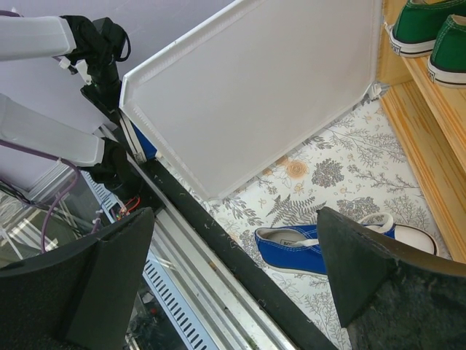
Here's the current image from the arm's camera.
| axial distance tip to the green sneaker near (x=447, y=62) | 25 cm |
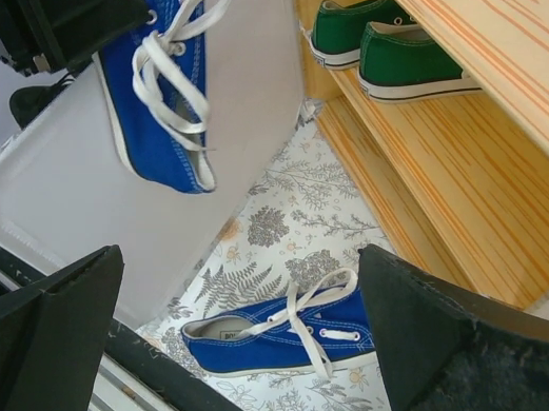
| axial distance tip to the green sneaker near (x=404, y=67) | 28 cm |
